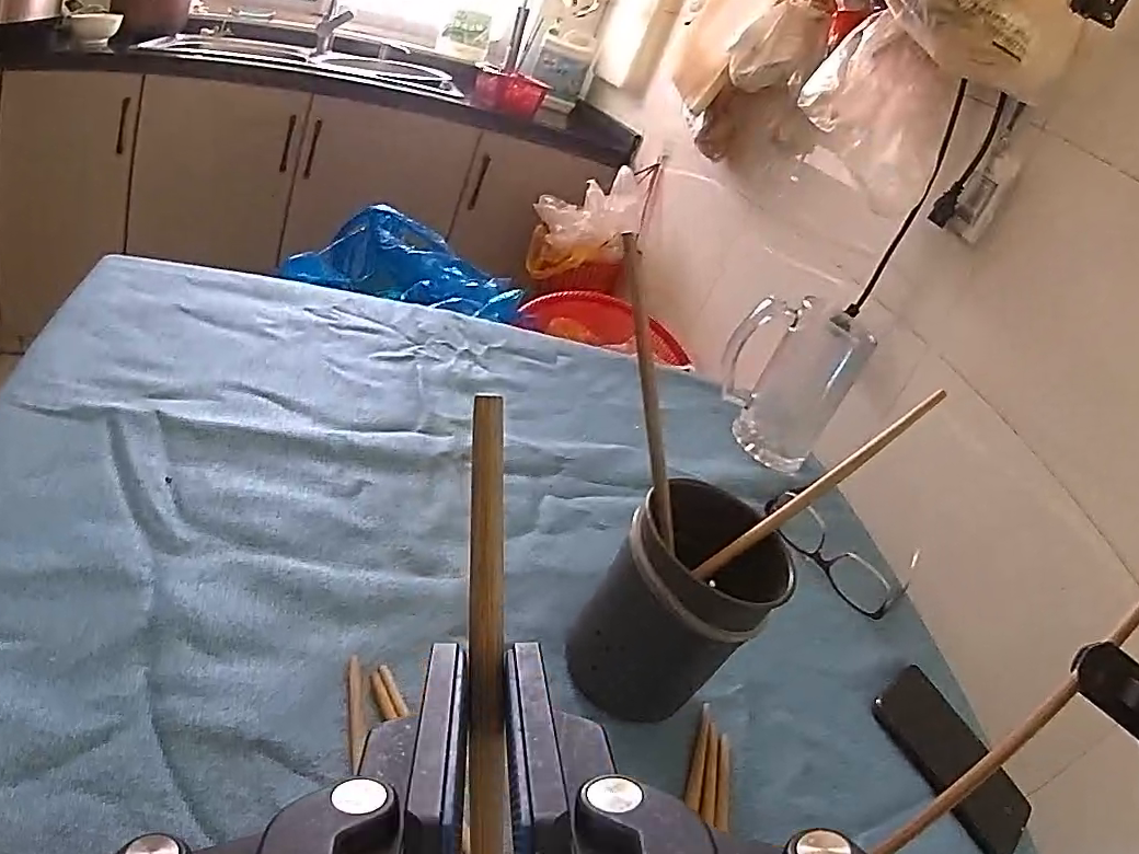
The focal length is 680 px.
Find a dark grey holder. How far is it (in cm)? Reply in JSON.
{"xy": [653, 631], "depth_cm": 28.8}
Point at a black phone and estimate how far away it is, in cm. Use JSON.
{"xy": [915, 715], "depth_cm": 37.9}
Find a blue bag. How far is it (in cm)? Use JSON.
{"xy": [384, 255], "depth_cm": 89.7}
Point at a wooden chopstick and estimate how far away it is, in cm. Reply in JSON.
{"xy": [1048, 710], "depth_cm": 15.7}
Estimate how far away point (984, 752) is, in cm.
36.7
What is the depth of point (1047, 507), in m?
0.478
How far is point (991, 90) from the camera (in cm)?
50.3
